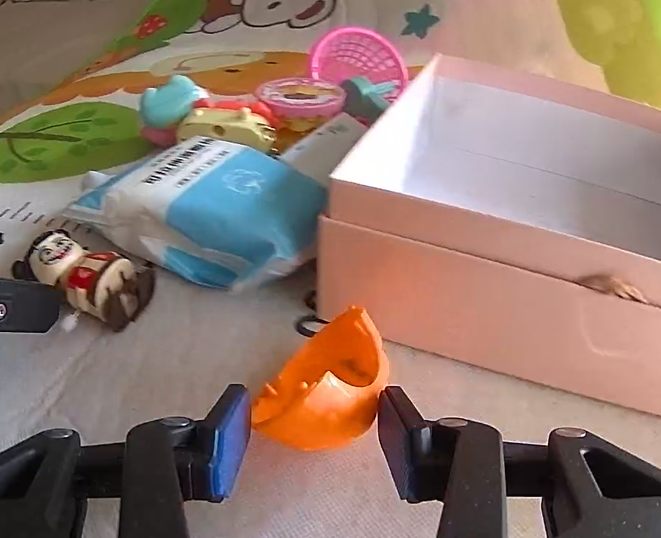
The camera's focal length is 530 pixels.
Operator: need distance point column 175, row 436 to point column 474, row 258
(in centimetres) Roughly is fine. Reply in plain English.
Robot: Taking depth into account, point column 175, row 436 and point column 474, row 258 are 13cm apart.
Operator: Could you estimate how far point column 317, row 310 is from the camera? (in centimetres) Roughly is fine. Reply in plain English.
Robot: The distance from the camera to point column 317, row 310 is 23cm.
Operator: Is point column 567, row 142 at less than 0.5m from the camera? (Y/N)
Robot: Y
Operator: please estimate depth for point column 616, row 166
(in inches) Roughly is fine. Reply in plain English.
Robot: Relative to the camera, point column 616, row 166 sits at a depth of 13in.
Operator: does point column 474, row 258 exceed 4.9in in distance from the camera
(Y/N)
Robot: Y
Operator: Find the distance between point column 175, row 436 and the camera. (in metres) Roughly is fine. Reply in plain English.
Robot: Relative to the camera, point column 175, row 436 sits at a depth of 0.09m.
